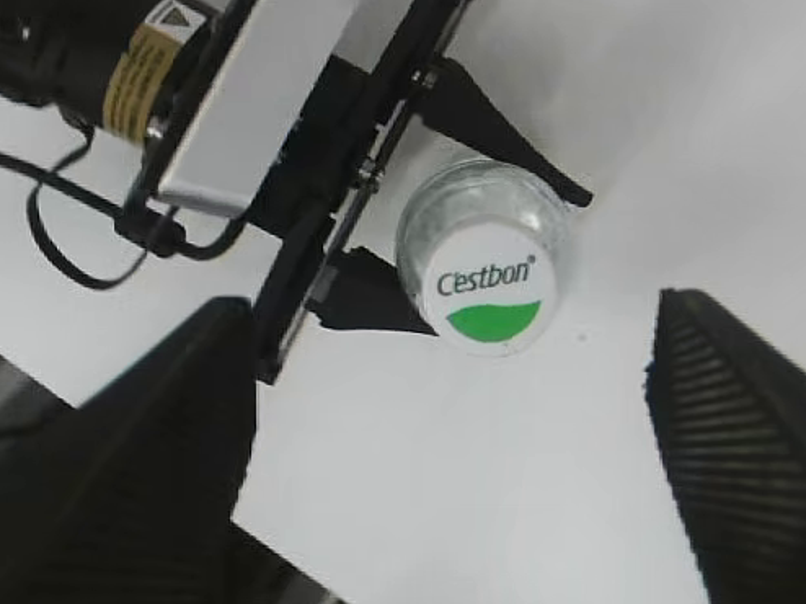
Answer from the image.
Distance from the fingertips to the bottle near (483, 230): 8 cm.
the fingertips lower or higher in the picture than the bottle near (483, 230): Lower.
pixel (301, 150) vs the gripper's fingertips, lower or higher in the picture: Higher.
